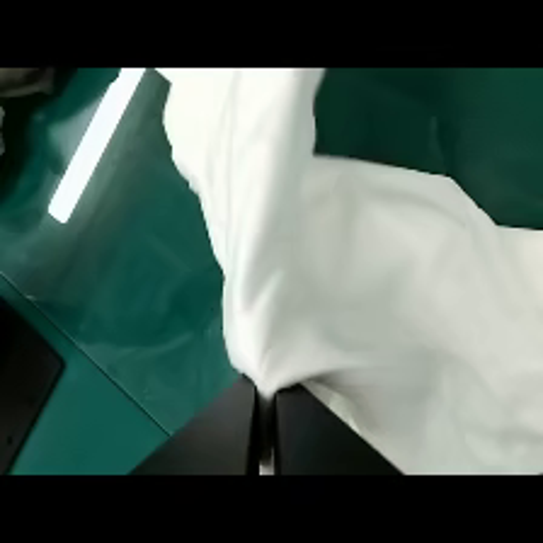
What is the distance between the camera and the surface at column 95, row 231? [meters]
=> about 0.584 meters
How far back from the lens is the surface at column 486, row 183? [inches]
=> about 15.5 inches
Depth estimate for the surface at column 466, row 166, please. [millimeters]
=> about 402 millimeters
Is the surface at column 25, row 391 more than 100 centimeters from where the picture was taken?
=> no
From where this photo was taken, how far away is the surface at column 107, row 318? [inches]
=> about 22.2 inches
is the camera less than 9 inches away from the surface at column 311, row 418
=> yes
